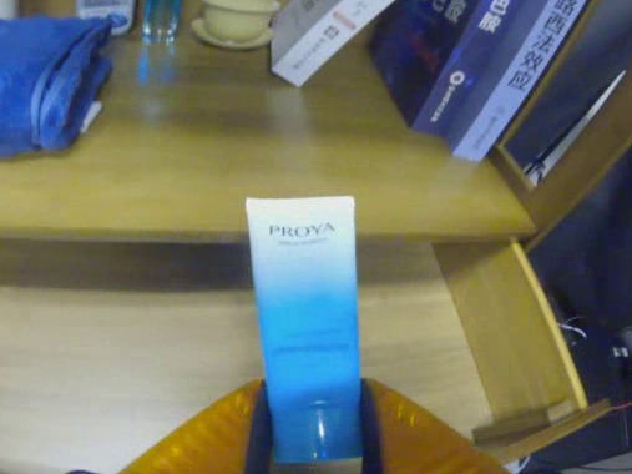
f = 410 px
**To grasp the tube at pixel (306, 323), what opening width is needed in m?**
0.035 meters.

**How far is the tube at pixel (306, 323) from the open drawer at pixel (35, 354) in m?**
0.246 meters.

